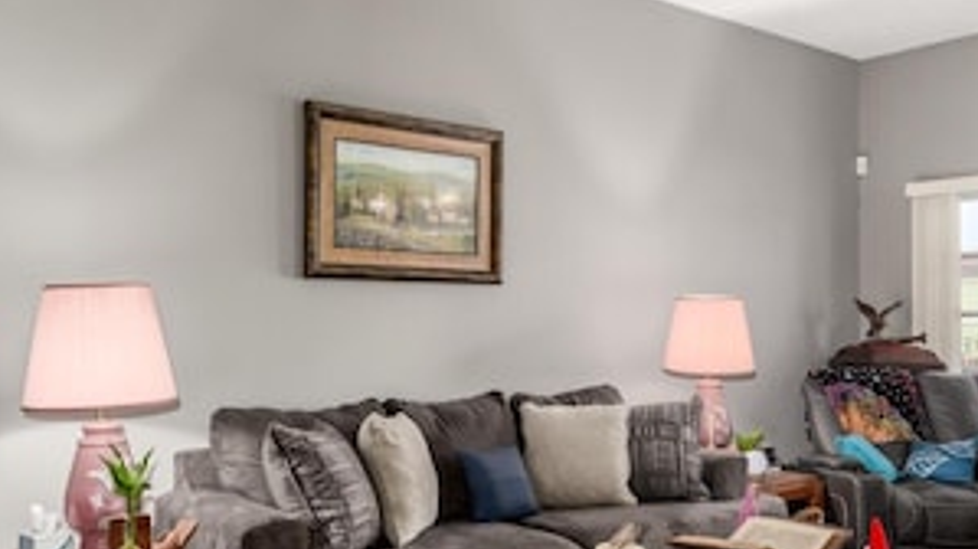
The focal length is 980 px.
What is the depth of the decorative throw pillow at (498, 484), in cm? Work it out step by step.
Endpoints: (464, 484), (533, 484)
Real span ≈ 25.8 cm
Apparent span = 533 - 464 = 69 px
Distance from the camera = focal length · real span / apparent span = 980 · 25.8 / 69 = 366.4 cm
